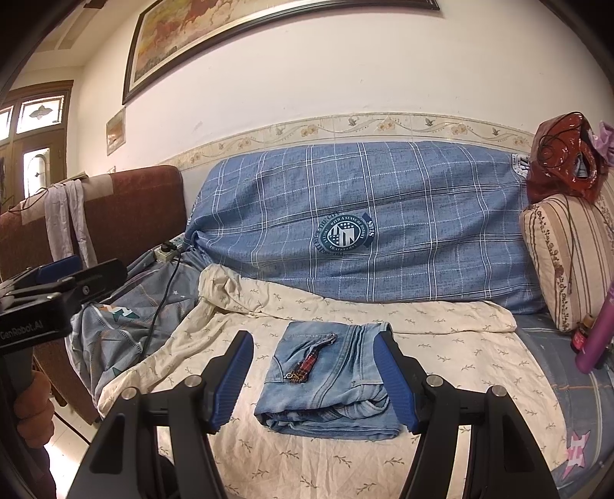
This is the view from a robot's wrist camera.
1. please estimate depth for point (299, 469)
Maybe 22.6 centimetres.
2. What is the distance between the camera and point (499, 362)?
Maybe 30.9 centimetres.
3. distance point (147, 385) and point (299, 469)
About 32.8 centimetres.
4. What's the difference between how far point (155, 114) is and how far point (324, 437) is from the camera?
Something like 67.3 centimetres.
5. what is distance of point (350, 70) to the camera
Looks like 67.1 centimetres.
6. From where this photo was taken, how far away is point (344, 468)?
About 22.1 centimetres.
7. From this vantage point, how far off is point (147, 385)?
I'd say 33.9 centimetres.
